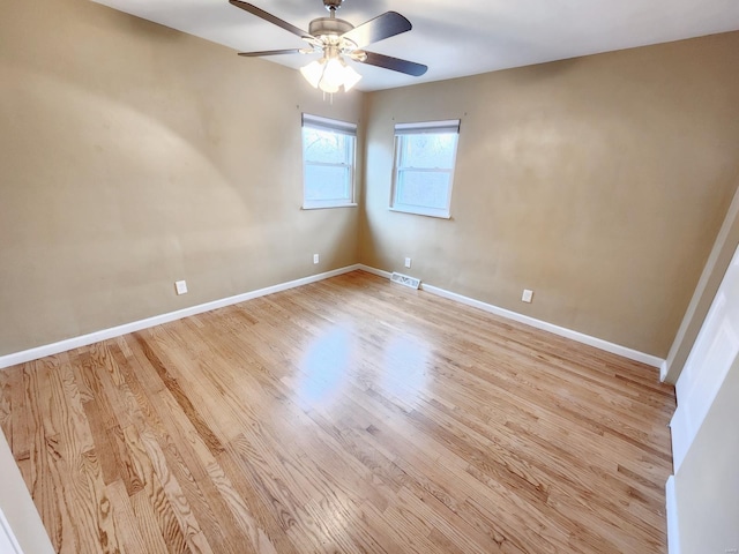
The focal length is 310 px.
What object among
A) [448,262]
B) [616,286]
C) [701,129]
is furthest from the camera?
[448,262]

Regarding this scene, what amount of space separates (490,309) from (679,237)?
1.58m

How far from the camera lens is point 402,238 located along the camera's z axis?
3.93 meters

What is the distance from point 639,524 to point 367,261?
3.55 meters

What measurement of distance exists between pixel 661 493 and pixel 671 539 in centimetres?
27

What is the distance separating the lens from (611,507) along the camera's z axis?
1415mm

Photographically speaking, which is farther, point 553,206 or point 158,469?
point 553,206

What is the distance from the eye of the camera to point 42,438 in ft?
5.32

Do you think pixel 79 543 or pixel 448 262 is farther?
pixel 448 262

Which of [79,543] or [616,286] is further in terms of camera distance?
[616,286]

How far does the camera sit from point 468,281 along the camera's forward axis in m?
3.46

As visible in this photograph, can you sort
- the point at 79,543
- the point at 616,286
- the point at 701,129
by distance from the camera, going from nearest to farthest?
the point at 79,543 → the point at 701,129 → the point at 616,286

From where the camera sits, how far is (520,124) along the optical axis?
2789mm

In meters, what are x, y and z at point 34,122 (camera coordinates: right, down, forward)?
(-2.10, -0.96, 1.95)

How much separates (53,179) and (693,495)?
12.4 ft

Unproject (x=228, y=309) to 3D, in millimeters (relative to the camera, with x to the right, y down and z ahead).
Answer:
(-1419, 330, 3127)

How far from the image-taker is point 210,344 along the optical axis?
252 cm

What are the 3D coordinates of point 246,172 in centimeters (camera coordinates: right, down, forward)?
(-119, -101, 302)

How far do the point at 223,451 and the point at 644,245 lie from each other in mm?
3162

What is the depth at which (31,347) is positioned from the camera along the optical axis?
7.23ft

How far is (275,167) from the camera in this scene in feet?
10.6

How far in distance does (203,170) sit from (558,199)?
311cm

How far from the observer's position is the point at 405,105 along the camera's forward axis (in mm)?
3484
